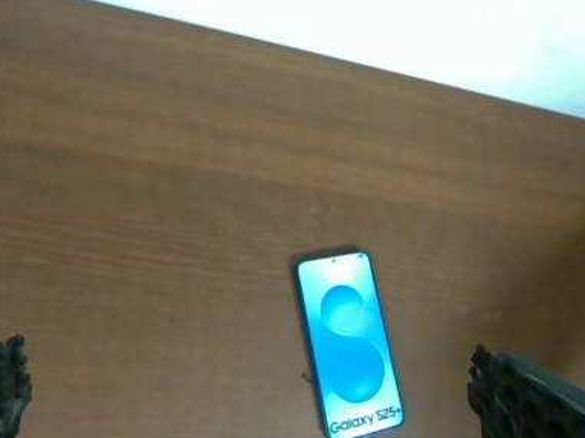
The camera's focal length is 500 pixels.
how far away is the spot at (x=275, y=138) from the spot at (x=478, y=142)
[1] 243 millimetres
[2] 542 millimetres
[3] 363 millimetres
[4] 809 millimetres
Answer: 1
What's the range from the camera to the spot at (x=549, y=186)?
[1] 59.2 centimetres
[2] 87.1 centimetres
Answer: 1
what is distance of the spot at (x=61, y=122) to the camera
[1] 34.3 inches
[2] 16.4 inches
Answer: 2
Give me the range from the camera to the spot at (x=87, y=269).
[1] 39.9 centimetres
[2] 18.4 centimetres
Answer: 1
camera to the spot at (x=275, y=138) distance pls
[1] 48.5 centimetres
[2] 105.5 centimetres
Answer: 1
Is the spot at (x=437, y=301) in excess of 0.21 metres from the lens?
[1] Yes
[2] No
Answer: 1
